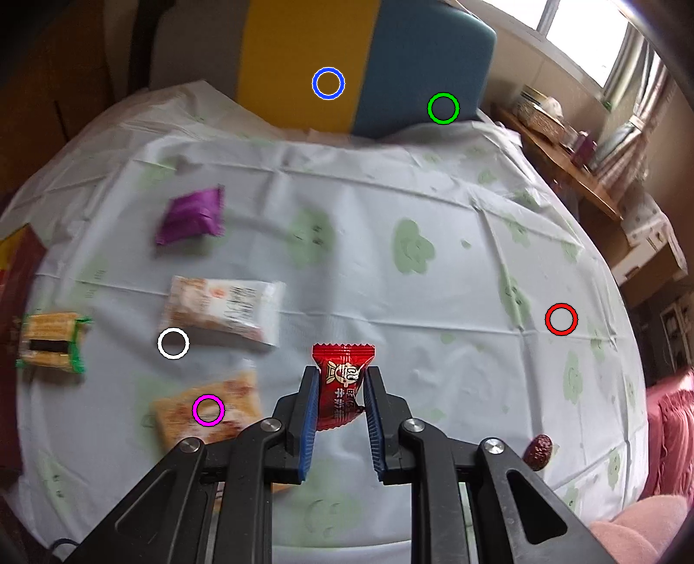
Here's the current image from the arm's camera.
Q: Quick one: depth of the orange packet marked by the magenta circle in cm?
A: 13.6 cm
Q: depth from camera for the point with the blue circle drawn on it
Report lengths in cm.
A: 58.1 cm
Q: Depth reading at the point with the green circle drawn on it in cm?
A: 60.8 cm
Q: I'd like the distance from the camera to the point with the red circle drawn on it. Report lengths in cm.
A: 24.3 cm
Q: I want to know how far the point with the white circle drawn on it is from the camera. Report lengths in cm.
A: 16.6 cm
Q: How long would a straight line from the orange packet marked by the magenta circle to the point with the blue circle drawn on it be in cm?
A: 83.1 cm
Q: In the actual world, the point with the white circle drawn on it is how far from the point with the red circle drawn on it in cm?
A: 40.0 cm
